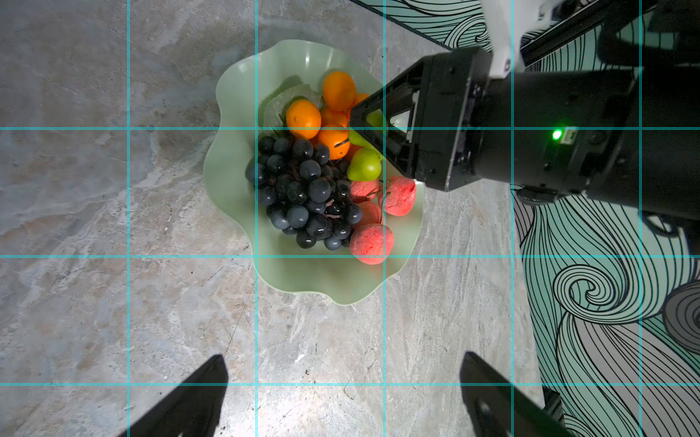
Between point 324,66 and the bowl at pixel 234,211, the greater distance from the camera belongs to point 324,66.
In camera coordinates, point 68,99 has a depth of 180 mm.
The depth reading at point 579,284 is 528 mm.
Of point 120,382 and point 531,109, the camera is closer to point 531,109.
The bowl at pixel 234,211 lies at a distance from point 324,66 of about 159 mm.
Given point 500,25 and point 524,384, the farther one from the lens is point 524,384.
